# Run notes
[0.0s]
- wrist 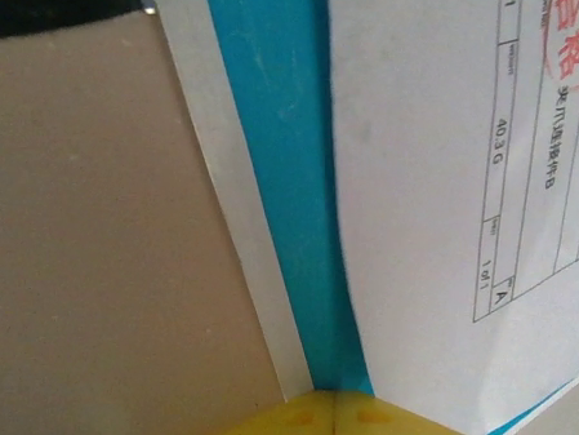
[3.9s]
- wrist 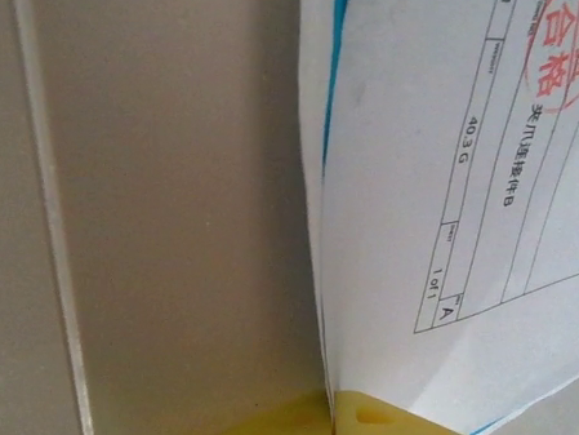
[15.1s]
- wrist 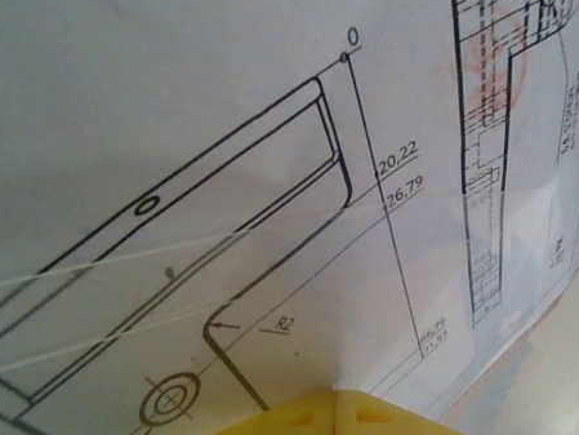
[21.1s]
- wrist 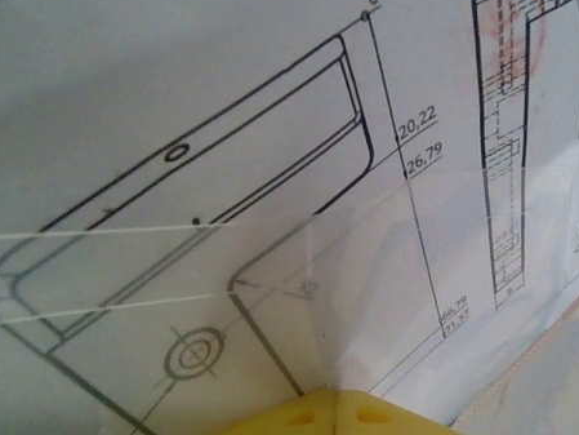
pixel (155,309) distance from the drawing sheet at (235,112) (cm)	2.6
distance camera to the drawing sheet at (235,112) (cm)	5.6
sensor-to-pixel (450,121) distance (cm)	7.6
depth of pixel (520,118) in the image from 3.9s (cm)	8.7
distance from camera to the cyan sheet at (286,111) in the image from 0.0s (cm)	6.5
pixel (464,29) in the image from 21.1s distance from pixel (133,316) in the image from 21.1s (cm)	5.8
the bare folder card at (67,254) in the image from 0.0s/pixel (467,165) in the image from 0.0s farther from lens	pixel (467,165) in the image from 0.0s
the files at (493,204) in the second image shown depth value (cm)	9.4
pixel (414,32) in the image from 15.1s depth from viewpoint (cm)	6.4
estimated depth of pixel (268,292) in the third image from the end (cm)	7.9
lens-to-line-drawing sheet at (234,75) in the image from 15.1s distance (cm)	5.4
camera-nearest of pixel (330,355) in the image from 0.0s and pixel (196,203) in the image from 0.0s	pixel (196,203) in the image from 0.0s
